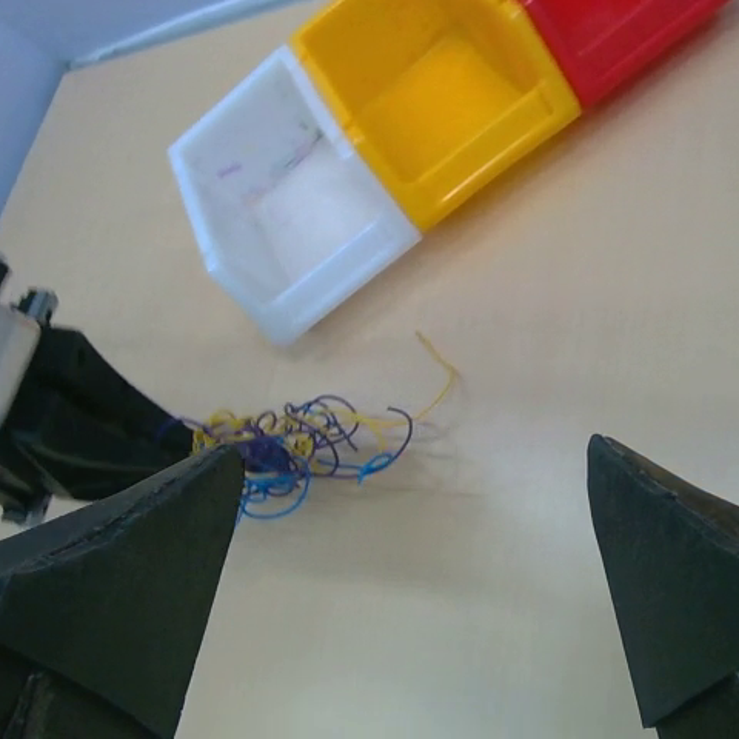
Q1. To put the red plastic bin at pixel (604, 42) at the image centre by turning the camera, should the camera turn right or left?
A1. right

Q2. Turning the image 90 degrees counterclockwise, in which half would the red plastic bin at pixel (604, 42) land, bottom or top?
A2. top

